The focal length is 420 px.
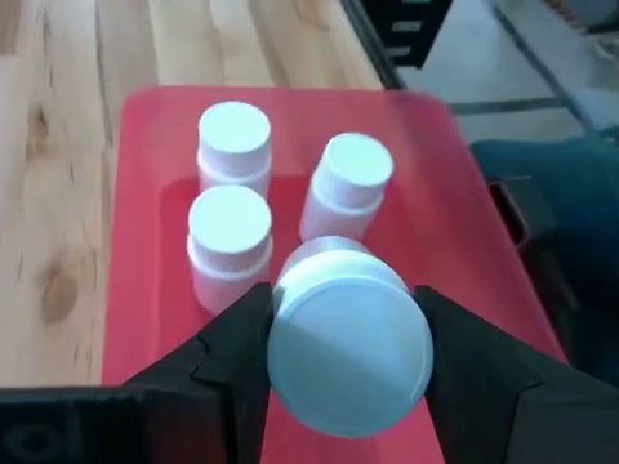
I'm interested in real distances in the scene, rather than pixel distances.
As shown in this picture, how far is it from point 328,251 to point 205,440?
0.198ft

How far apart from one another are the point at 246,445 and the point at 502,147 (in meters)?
0.482

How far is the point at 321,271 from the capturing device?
0.306ft

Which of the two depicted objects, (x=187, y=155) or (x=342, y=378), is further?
(x=187, y=155)

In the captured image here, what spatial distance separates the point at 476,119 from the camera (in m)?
1.399

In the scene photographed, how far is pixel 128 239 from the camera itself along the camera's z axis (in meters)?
0.220

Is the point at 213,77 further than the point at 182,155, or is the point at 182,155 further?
the point at 213,77

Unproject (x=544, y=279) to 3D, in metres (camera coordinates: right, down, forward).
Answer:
(0.137, 0.027, 0.240)

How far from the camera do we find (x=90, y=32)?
0.352 m

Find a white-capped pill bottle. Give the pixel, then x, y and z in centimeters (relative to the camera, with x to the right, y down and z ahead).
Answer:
(350, 338), at (0.9, 2.2, 8.7)

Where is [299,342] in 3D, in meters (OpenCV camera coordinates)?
(-0.002, 0.023, 0.087)

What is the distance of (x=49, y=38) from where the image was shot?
34.0 cm

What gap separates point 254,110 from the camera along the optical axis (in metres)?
0.229

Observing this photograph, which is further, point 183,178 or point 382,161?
point 183,178

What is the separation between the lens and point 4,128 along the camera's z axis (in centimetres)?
28.4

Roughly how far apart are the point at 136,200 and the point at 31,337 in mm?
88

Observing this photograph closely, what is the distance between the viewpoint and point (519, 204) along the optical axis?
25.2 centimetres
